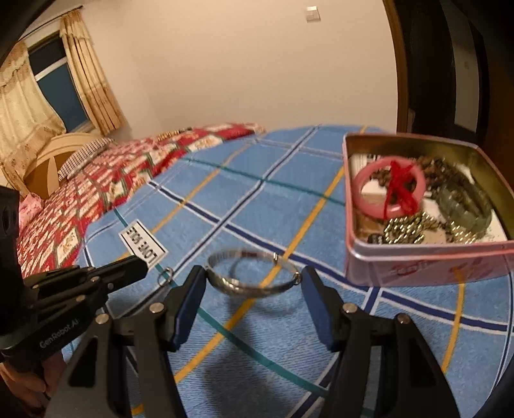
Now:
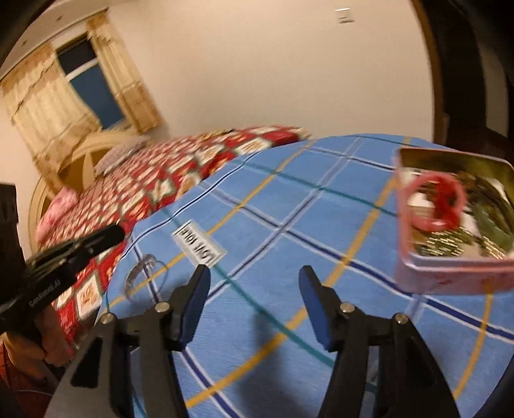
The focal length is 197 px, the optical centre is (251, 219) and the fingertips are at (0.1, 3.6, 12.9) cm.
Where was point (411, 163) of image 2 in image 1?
[365, 150]
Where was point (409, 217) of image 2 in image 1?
[361, 205]
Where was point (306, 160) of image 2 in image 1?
[253, 153]
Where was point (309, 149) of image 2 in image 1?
[257, 143]
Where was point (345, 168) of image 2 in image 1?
[291, 158]
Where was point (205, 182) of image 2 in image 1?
[154, 181]
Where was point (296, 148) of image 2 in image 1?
[245, 142]
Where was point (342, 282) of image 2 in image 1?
[284, 277]
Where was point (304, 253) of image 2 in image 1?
[243, 248]
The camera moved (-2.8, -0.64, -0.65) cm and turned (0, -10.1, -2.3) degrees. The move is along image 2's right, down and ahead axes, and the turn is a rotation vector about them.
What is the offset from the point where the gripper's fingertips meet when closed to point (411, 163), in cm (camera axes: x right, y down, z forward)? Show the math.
Match in image 1: (365, 150)
Lens distortion: too large to triangulate
Estimated depth ≈ 17.2 cm
Right of the camera ≈ 19.3 cm
Down from the camera ≈ -6.8 cm
From the fingertips = (right, down, depth) − fingertips = (19.3, -6.8, 17.2) − (0.1, 3.6, 12.9) = (19.2, -10.4, 4.3) cm
Between the fingers? no
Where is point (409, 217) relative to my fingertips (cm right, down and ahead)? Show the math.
Match in image 1: (361, 205)
Lens distortion: too large to triangulate
Estimated depth ≈ 15.1 cm
Right of the camera ≈ 16.0 cm
Down from the camera ≈ -0.2 cm
From the fingertips = (right, down, depth) − fingertips = (16.0, -0.2, 15.1) − (0.1, 3.6, 12.9) = (15.9, -3.8, 2.2) cm
Between the fingers? no
